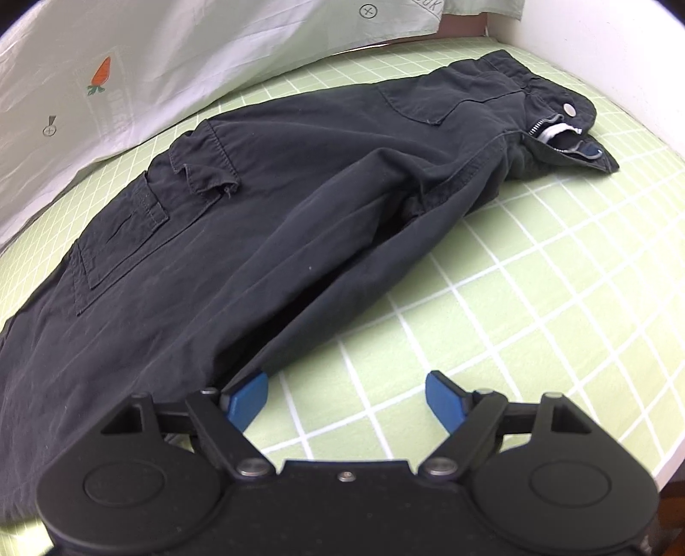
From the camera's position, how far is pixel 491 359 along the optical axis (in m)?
0.17

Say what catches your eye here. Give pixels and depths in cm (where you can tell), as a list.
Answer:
- green checked sheet [534, 299]: 18.3 cm
- white wall [620, 56]

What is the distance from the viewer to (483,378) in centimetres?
16.5

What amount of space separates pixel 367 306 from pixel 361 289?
1.3 cm

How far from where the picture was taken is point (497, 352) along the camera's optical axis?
171 millimetres

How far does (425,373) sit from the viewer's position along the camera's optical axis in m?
0.17

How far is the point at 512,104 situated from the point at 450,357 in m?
0.23

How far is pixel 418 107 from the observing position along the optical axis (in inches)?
10.39

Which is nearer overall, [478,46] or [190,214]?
[190,214]

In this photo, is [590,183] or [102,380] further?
[590,183]

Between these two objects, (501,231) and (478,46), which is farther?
(478,46)

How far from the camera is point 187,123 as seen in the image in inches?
15.63

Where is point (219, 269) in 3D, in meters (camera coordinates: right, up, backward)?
(-0.089, 0.020, -0.205)

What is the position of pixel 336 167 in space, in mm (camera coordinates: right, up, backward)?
(-10, 95, -218)

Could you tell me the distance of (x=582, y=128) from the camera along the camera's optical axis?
22.5 cm

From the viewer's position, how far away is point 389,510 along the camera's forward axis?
0.04 metres

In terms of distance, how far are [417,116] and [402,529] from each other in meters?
0.30

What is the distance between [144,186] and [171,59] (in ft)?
0.93
